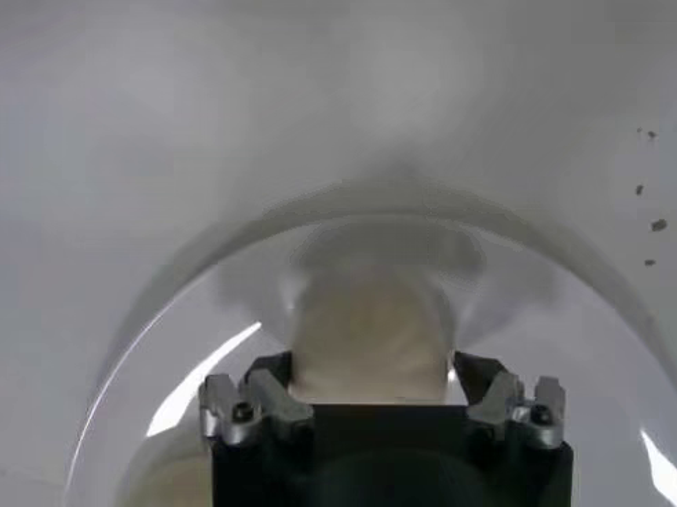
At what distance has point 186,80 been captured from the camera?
25.7 cm

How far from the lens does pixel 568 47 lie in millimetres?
248

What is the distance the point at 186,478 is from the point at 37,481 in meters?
0.10

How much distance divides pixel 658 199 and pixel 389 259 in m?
0.15

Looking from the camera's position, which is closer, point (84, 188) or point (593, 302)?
point (593, 302)

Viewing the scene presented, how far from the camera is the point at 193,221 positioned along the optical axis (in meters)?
0.25

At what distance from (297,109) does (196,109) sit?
5.6 centimetres

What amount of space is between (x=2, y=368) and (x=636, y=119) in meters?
0.38

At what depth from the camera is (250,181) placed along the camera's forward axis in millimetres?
254

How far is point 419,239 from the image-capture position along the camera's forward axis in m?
0.23

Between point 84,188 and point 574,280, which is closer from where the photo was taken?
point 574,280

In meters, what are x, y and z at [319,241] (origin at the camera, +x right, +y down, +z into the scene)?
(-0.009, -0.006, 0.227)

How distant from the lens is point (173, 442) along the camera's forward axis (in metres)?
0.24

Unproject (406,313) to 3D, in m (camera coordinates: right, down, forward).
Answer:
(0.035, 0.031, 0.232)

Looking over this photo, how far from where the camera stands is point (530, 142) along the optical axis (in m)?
0.25

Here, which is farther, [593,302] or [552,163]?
[552,163]

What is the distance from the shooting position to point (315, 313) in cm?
23.5

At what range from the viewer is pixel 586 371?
0.23 metres

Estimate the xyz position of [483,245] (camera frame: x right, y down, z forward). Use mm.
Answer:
(71, -4, 222)

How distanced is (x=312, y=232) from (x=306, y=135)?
2.43 inches

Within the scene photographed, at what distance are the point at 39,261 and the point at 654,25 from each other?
14.35 inches
